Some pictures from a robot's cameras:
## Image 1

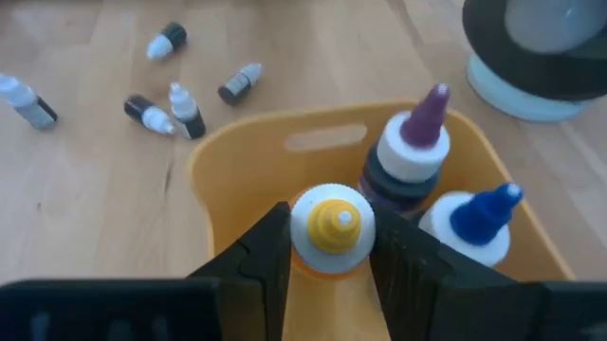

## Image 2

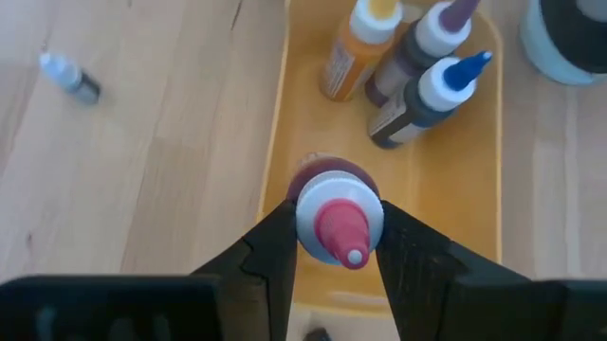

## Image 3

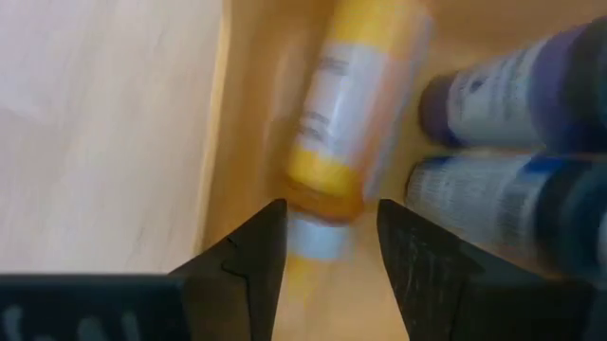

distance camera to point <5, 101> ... 0.116 metres
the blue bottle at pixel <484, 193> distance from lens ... 0.093 metres
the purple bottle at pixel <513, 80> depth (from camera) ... 0.088 metres
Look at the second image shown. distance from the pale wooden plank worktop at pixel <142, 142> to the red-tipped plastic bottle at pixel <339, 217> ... 0.206 metres
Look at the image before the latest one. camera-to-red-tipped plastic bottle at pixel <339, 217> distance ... 0.086 metres
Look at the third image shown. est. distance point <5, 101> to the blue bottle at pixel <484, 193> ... 0.175 metres
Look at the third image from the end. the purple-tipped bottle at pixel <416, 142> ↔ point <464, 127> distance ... 0.050 metres
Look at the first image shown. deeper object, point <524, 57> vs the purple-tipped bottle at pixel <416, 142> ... point <524, 57>
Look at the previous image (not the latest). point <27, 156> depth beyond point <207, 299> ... 0.190 metres
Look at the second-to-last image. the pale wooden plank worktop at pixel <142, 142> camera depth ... 0.238 metres
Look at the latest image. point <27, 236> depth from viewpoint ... 0.120 metres
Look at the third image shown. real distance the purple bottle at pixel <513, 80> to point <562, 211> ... 0.040 metres
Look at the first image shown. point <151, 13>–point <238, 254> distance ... 0.396 metres
